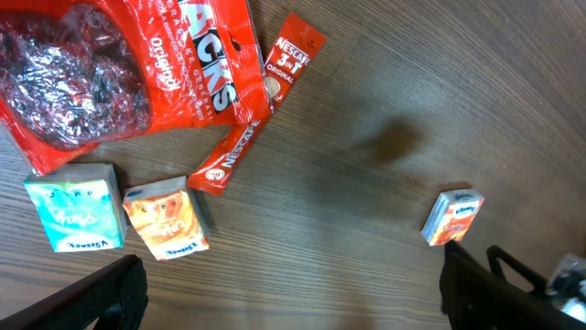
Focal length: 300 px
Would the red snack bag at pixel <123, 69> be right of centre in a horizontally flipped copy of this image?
yes
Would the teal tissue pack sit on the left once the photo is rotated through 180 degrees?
no
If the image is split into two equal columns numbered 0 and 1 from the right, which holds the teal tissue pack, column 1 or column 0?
column 1
